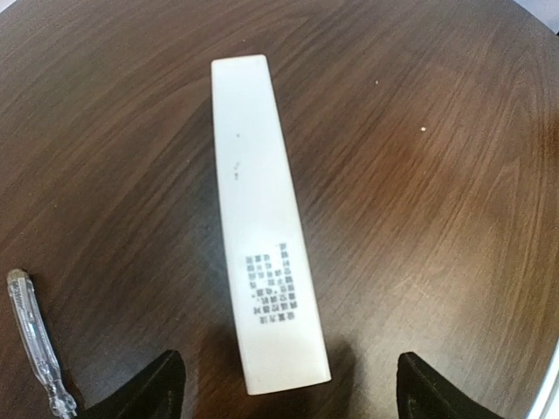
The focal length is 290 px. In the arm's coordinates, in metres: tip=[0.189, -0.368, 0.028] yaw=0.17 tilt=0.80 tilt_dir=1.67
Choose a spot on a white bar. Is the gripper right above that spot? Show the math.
White bar: at (280, 340)
Going straight down, the gripper lands at: (290, 370)
Offset right in the image ≈ -0.004 m
Offset up in the image ≈ 0.011 m
Image right, in the arm's axes = (cos(yaw), sin(yaw)) = (cos(0.17), sin(0.17)) = (0.986, 0.169)
Image up, in the arm's axes = (-sin(yaw), cos(yaw)) = (-0.169, 0.986)
Move = offset right × image right + offset up × image up = -0.004 × (0.986, 0.169) + 0.011 × (-0.169, 0.986) = (-0.006, 0.010) m
Target = tip + move = (0.189, -0.368) + (-0.006, 0.010) = (0.183, -0.358) m
Length of the move = √((-0.006)² + 0.010²) = 0.012 m
Lined up (within 0.02 m)? 0.012 < 0.02, so yes
